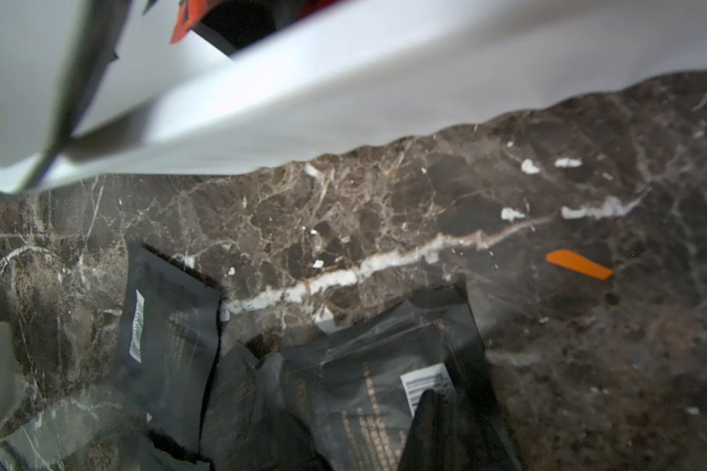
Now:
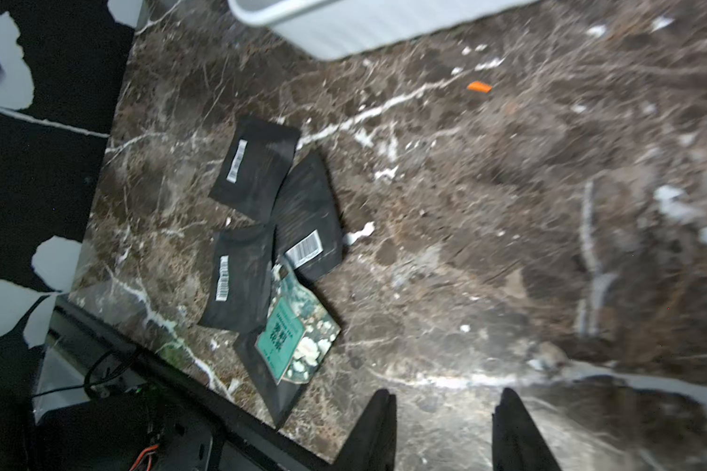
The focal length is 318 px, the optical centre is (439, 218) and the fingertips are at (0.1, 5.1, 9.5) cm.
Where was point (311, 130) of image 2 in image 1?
[238, 290]
